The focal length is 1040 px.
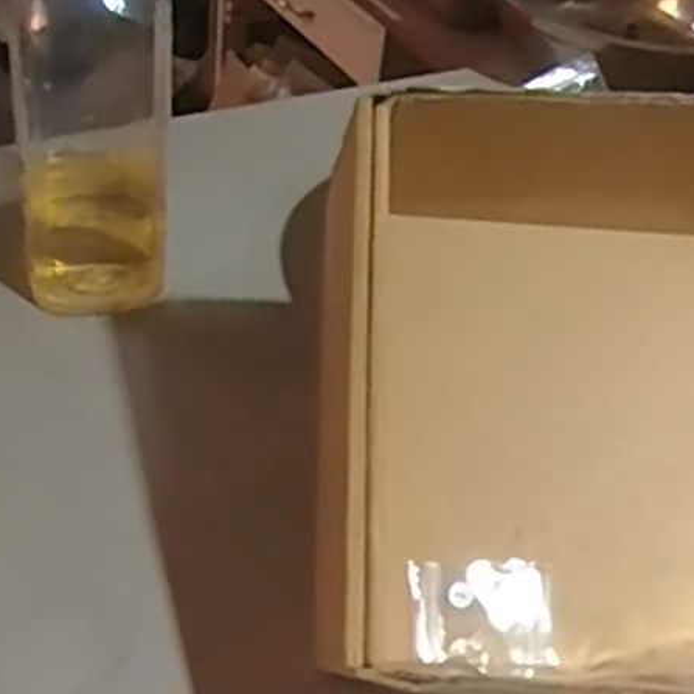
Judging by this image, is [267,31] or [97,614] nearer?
[97,614]

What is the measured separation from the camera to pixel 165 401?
0.501 m

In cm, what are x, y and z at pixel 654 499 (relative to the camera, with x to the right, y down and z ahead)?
(13.3, 6.6, 46.0)

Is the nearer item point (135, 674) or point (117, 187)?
point (135, 674)

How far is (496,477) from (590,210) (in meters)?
0.133

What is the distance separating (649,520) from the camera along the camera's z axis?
0.457 m

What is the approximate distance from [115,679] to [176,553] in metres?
0.058

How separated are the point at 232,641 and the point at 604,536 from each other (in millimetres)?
164

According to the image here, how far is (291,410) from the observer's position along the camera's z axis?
19.25 inches

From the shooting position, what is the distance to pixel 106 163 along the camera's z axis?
56.7 centimetres

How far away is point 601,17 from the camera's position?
2.845 ft

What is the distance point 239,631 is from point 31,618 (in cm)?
8.7

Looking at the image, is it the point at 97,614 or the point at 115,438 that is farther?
the point at 115,438

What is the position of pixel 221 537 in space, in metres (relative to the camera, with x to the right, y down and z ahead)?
(-0.054, 0.082, 0.447)

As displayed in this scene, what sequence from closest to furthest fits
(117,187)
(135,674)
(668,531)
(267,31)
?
(135,674)
(668,531)
(117,187)
(267,31)

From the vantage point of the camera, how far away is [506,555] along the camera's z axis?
44.3cm

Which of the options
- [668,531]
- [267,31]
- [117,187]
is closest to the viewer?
[668,531]

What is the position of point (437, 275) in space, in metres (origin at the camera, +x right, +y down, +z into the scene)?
(0.040, -0.032, 0.463)

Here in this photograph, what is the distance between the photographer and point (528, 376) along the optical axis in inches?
18.42

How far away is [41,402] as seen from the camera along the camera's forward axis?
0.501m

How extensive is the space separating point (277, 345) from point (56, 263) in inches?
5.22

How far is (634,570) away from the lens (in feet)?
1.474

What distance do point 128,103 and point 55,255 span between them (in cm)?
9.2
